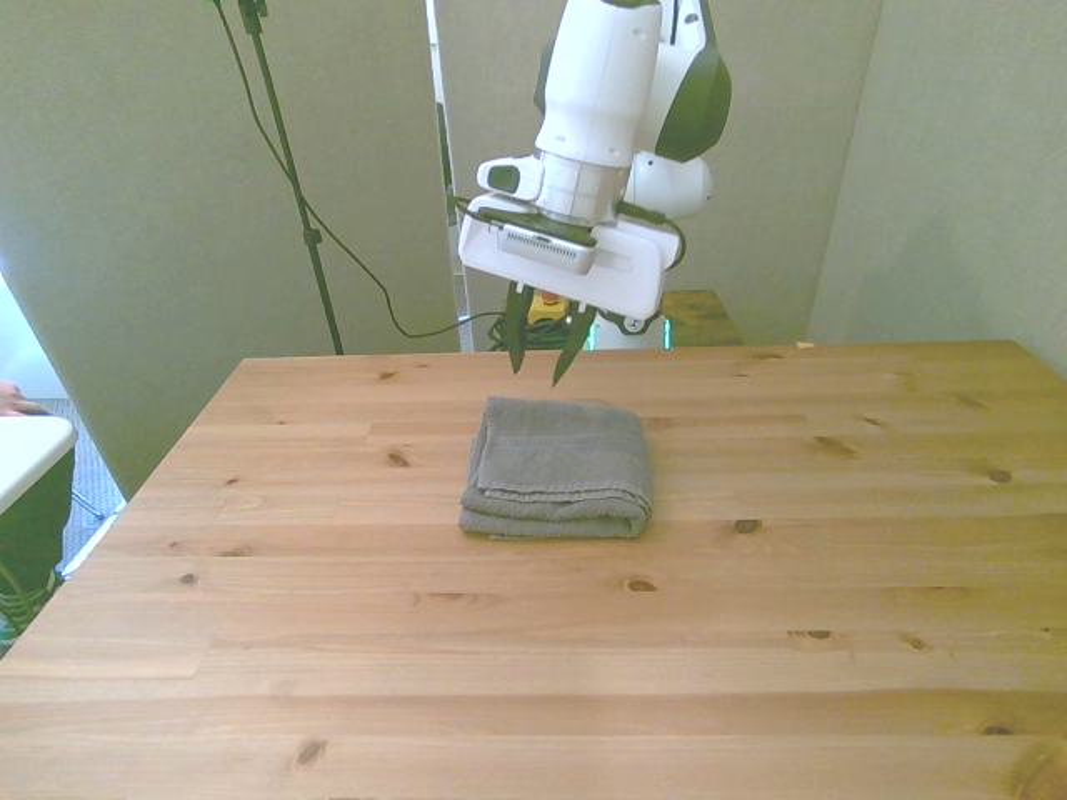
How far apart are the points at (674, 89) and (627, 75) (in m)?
0.095
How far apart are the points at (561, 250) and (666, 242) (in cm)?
9.5
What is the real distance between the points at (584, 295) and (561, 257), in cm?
4.1
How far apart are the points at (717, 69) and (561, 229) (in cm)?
20.5
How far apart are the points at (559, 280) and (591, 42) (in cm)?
19.8
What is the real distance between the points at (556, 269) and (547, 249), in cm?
2.0
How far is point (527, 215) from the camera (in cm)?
59.7
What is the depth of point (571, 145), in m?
0.537
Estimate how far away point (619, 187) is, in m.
0.567
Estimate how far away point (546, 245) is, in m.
0.604
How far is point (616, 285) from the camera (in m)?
0.594
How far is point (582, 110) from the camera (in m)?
0.523
